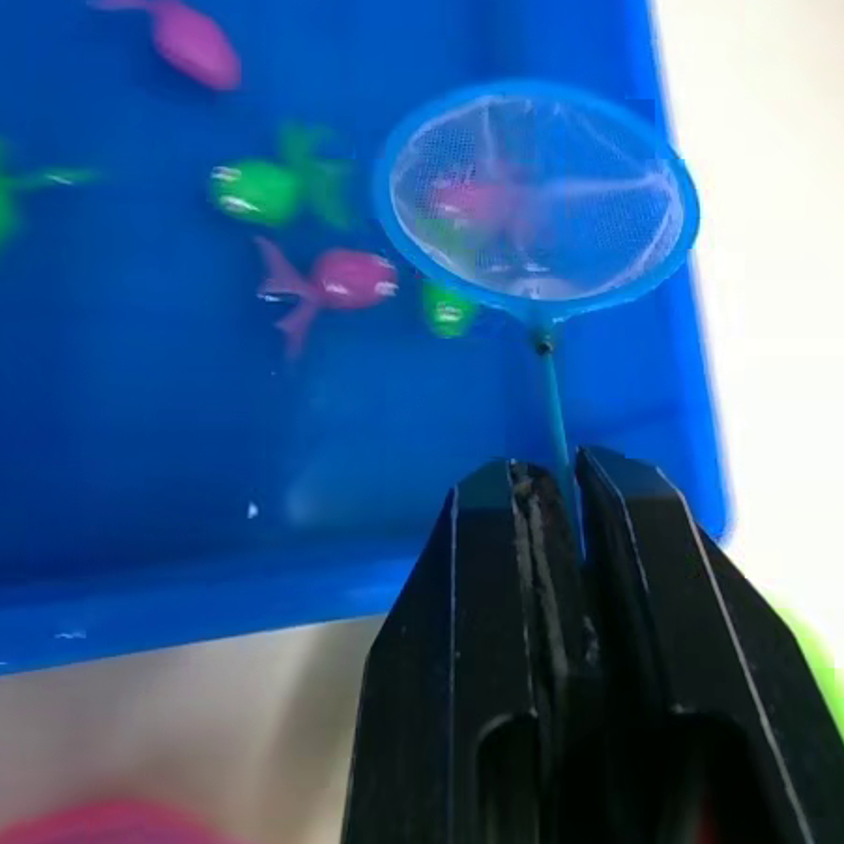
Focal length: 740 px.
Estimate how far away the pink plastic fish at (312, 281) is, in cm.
21.2
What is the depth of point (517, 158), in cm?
17.5
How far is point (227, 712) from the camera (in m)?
0.185
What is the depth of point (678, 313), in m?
0.211
